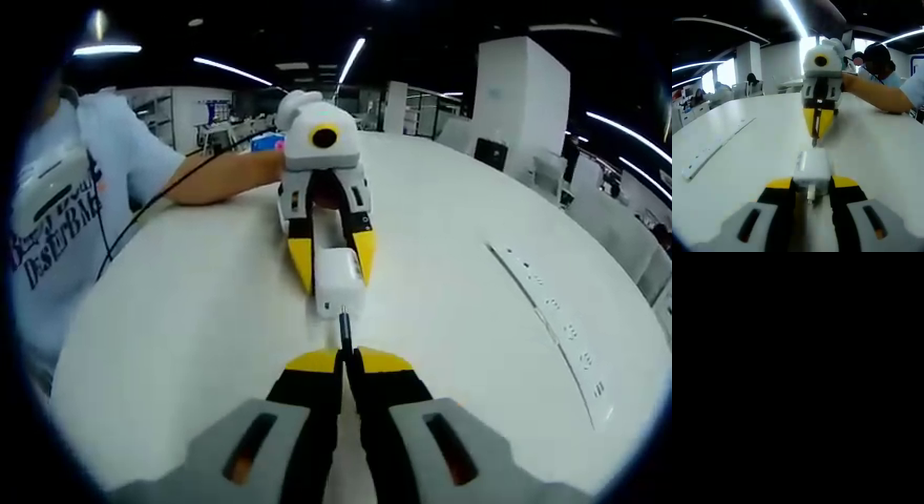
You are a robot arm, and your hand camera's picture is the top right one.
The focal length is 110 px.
> Of the surface at (750, 94) and the broad white round table at (892, 157), which one is farther from the camera?
A. the broad white round table at (892, 157) B. the surface at (750, 94)
B
> Distance from camera to the surface at (881, 141): does it exceed 90 millimetres?
A. No B. Yes
B
> I'd like the distance from the camera to the surface at (775, 113).
A. 385 millimetres B. 237 millimetres
A
> Which object has the greater depth, the surface at (720, 122) or the surface at (809, 101)?
A. the surface at (809, 101) B. the surface at (720, 122)
B
> Compute the norm of the vector from the surface at (809, 101) to the broad white round table at (892, 157).
A. 178 millimetres B. 329 millimetres
A
> What's the difference between how far the surface at (735, 45) is and how far the surface at (871, 93) is from the camera?
A. 1879 millimetres B. 2675 millimetres C. 3807 millimetres
B
